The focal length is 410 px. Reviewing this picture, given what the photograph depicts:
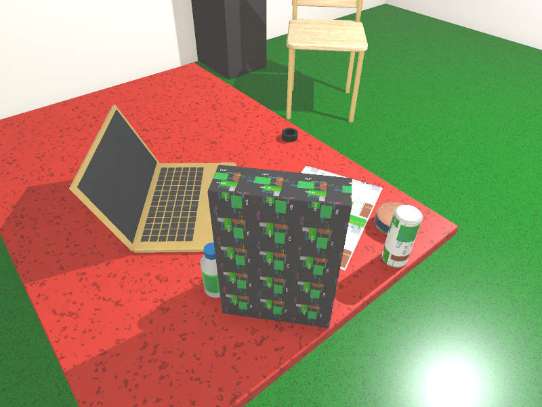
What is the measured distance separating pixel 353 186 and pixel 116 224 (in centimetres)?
57.1

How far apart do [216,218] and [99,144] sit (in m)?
0.42

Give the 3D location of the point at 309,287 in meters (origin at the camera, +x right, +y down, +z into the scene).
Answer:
(0.063, 0.137, 0.677)

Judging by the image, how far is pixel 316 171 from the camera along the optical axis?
1096mm

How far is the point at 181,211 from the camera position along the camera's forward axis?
3.139ft

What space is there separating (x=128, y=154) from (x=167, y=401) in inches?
21.99

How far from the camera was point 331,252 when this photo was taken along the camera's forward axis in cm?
61.3

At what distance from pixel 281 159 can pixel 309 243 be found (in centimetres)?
55.6

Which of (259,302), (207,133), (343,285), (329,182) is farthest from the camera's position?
(207,133)

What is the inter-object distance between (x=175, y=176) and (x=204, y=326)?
17.45 inches

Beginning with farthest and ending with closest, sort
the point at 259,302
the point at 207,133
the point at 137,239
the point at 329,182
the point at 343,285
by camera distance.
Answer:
the point at 207,133
the point at 137,239
the point at 343,285
the point at 259,302
the point at 329,182

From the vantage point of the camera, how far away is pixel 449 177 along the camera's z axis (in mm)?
2107

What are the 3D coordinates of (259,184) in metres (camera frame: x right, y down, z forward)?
(-0.017, -0.027, 0.582)

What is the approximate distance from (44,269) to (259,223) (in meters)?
0.52

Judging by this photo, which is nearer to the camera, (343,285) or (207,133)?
(343,285)

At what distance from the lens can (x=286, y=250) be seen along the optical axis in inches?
24.66

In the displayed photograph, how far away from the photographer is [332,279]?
655mm

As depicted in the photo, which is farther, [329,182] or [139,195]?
[139,195]

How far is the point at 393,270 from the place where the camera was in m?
0.85

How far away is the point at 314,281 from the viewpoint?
26.16 inches

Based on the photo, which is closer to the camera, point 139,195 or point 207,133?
point 139,195

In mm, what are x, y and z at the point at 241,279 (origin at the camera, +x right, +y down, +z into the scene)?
(-49, 127, 691)

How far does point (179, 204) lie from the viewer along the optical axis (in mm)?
975
